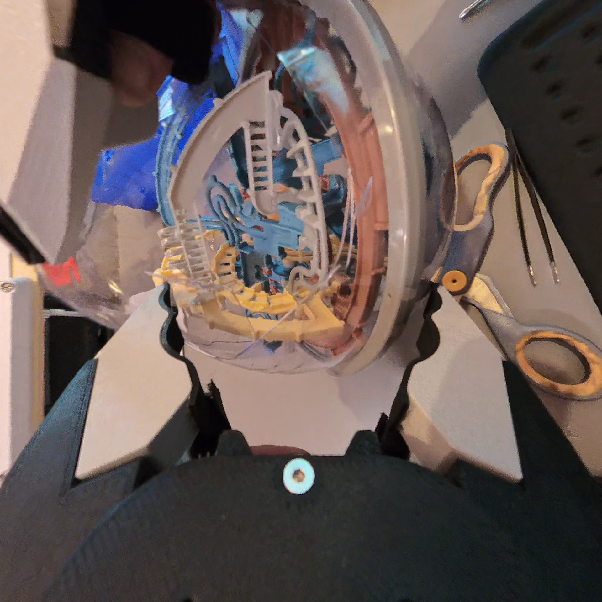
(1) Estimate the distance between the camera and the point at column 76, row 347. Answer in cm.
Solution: 112.3cm
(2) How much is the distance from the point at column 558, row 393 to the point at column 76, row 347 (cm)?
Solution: 151.7cm
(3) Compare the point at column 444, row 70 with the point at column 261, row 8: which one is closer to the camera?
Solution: the point at column 261, row 8
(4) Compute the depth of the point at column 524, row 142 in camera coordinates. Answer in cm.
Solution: 18.2cm
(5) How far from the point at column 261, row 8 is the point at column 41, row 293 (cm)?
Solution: 36.8cm
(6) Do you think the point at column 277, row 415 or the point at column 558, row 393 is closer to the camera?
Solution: the point at column 558, row 393
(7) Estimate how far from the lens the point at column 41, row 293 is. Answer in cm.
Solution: 29.6cm
